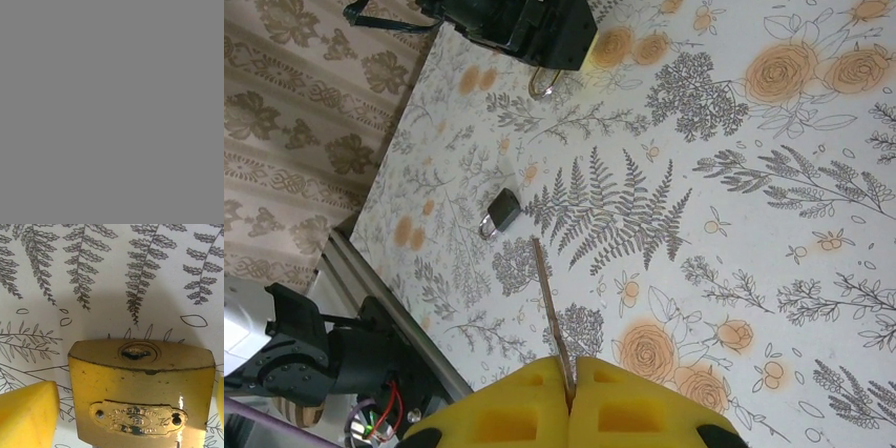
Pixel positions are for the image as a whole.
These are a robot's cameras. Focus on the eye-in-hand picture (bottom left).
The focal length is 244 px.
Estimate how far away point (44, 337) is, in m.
0.09
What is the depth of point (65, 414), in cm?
10.8
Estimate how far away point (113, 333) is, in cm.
8.9
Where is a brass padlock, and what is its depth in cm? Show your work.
Pixel: (141, 395)
Opposite edges: (72, 395), (211, 395)
Size in pixels = 211 - 72 = 139 px
Physical size ≈ 4.7 cm
Depth = focal length · physical size / size in pixels = 244 · 4.7 / 139 = 8.3 cm
